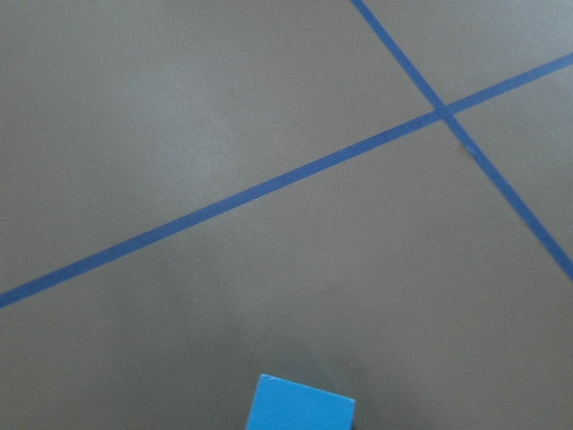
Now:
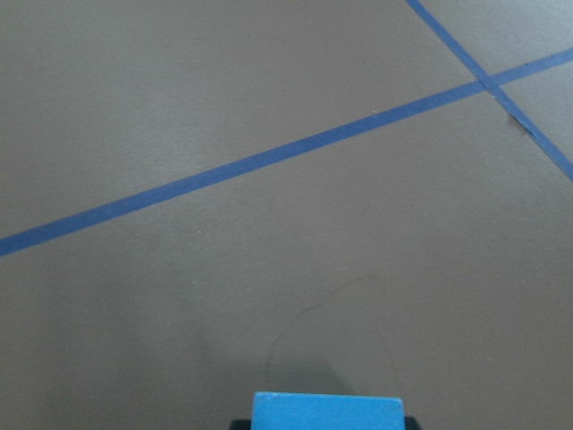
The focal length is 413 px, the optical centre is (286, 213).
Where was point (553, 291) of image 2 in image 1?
[479, 297]
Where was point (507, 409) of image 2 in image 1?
[430, 390]
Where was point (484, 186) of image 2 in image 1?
[431, 209]
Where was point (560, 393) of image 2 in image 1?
[475, 378]
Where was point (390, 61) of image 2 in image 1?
[358, 97]
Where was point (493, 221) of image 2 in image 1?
[435, 239]
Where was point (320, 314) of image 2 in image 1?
[291, 320]
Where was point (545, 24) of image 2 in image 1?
[504, 49]
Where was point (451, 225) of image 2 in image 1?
[399, 244]
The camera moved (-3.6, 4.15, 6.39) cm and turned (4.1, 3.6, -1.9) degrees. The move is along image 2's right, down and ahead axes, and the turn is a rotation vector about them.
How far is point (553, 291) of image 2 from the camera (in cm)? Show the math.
Match in image 1: (479, 297)
Lens distortion: small
Corrected for the turn = (479, 297) rotated by (-4.1, -3.6, 1.9) degrees = (448, 332)
Disparity in x = 448 − 553 = -105 px
Pixels from centre = 448 − 286 = 162 px
Depth = (focal length × move right − pixels from centre × move ahead) / disparity = (413 × (-3.6) − 162 × 6.39) / (-105) = (-1486.8 − 1035.18) / (-105) = -2521.98 / (-105) = 24.0 cm
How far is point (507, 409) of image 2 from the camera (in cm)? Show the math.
Match in image 1: (430, 390)
Lens distortion: small
Corrected for the turn = (430, 390) rotated by (-4.1, -3.6, 1.9) degrees = (399, 427)
Disparity in x = 399 − 507 = -108 px
Pixels from centre = 399 − 286 = 113 px
Depth = (focal length × move right − pixels from centre × move ahead) / disparity = (413 × (-3.6) − 113 × 6.39) / (-108) = (-1486.8 − 722.07) / (-108) = -2208.87 / (-108) = 20.5 cm
